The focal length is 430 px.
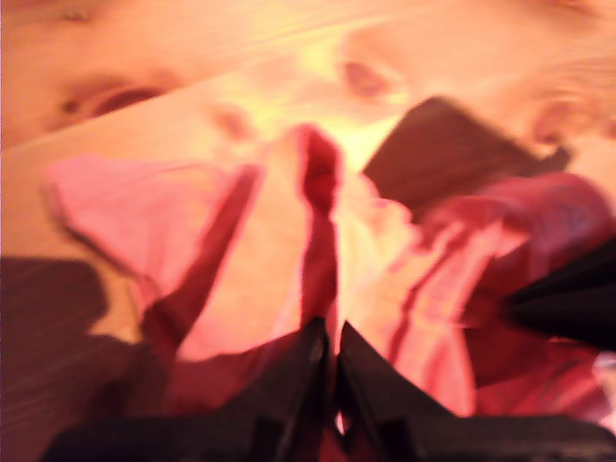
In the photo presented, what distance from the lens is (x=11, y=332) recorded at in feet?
0.598

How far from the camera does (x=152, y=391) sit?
0.632 ft

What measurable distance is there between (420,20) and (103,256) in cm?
19.5

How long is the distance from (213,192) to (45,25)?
4.14 inches

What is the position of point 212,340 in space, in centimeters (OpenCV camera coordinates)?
(-3.4, 3.2, 13.7)

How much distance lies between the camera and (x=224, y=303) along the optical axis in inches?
5.54

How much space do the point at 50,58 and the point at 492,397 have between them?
0.238 meters

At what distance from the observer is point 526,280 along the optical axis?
18.9 centimetres

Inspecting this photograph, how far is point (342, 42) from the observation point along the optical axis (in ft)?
0.719

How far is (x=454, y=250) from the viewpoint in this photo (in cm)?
18.8

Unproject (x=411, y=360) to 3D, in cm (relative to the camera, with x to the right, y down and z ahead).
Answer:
(3.7, 4.9, 17.6)

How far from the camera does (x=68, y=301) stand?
18.7 centimetres

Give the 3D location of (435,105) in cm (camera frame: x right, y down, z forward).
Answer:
(6.1, -7.0, 22.8)

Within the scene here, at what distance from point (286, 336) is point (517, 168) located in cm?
17.2

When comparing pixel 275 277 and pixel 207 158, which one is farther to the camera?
pixel 207 158

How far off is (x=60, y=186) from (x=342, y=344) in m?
0.141

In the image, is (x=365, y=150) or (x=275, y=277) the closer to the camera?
(x=275, y=277)

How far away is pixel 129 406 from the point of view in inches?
7.49

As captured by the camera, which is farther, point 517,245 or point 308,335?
point 517,245

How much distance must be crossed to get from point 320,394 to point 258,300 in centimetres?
3.9

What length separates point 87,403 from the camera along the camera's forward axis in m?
0.187
